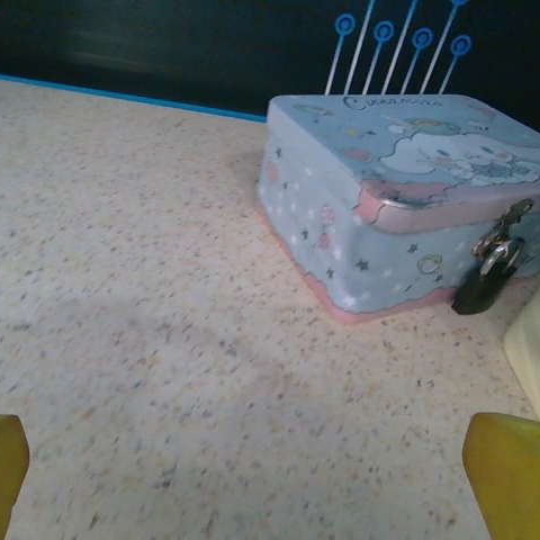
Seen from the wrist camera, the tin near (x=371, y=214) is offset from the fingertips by 58 mm to the right.
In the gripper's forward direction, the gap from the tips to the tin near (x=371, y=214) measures 120 mm.
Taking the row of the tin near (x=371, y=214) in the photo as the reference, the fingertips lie below it.
